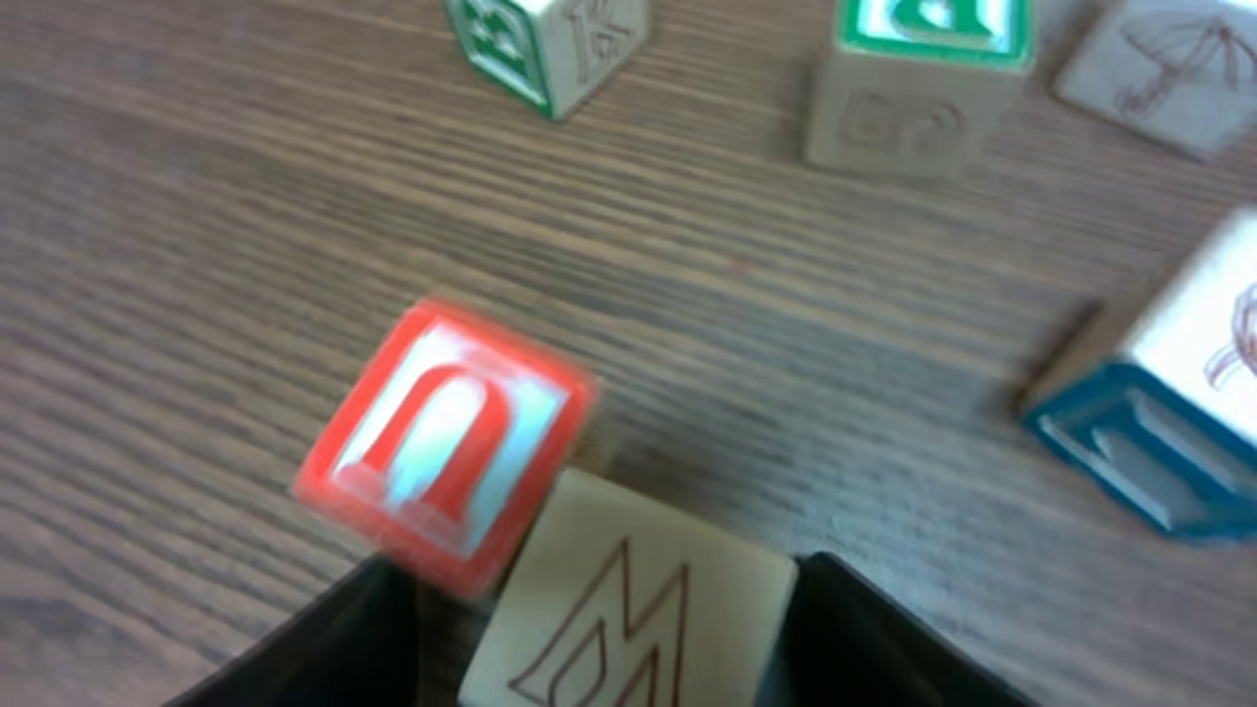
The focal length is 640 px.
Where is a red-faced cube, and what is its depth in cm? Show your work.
Pixel: (438, 452)
Opposite edges: (353, 390), (542, 496)
Span in pixels = √((542 − 353)² + (496 − 390)²) = 217 px
True span ≈ 2.9 cm
Distance = focal length × true span / span in pixels = 640 × 2.9 / 217 = 8.6 cm
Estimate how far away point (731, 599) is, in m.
0.07
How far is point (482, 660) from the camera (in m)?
0.08
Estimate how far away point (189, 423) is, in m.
0.12
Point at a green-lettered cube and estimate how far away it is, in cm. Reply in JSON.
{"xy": [928, 59], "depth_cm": 9.9}
